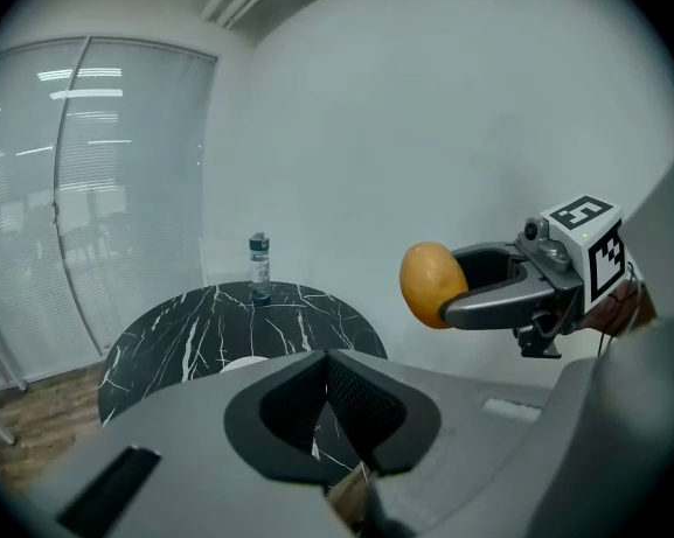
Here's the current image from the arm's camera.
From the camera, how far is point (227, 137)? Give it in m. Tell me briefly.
Approximately 1.065 m.
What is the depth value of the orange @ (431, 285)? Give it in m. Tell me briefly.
It's about 0.135 m away.
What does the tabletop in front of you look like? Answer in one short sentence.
It is black with white marble-like veins.
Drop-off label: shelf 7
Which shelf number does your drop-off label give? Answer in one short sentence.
The label gives shelf 7.
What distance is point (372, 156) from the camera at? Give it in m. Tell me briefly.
That's 0.607 m.
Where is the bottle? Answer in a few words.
On the round table
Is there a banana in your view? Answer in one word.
No
